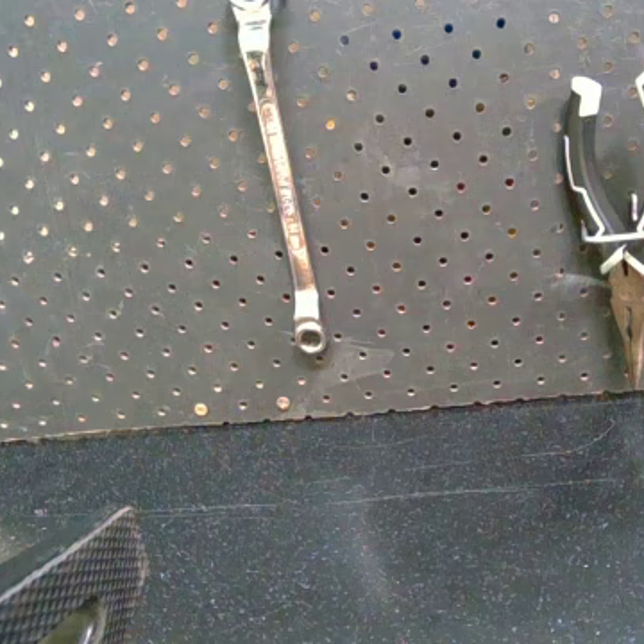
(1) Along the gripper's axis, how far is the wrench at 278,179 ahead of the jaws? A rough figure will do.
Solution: Approx. 23 centimeters.
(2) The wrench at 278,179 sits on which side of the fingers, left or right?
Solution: Left, as far as I can tell.
